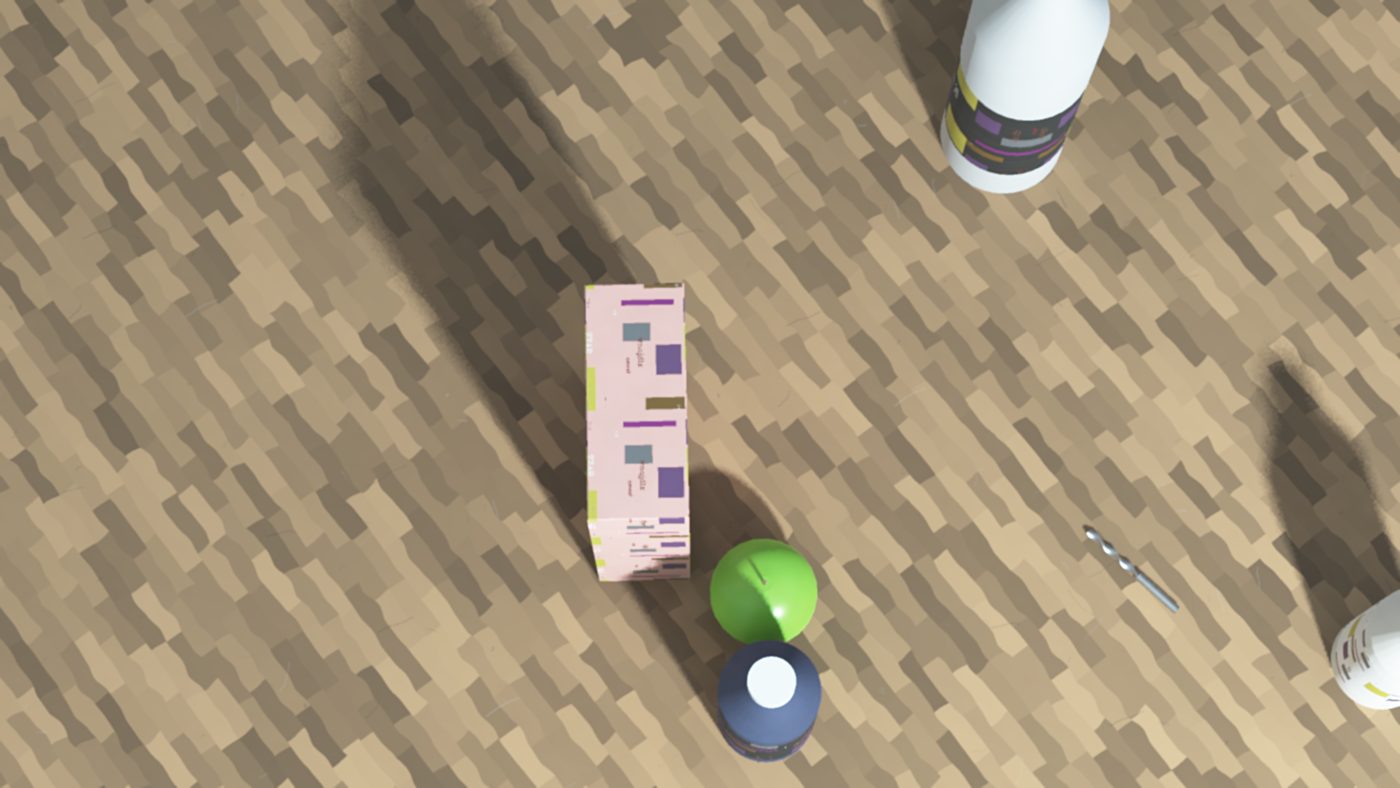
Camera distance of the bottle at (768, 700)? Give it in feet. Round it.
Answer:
6
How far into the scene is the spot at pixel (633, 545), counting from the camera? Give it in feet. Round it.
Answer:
6
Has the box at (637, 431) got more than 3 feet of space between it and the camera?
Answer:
Yep.
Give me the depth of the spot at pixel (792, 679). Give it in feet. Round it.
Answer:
6
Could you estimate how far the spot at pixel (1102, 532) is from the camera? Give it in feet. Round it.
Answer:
6
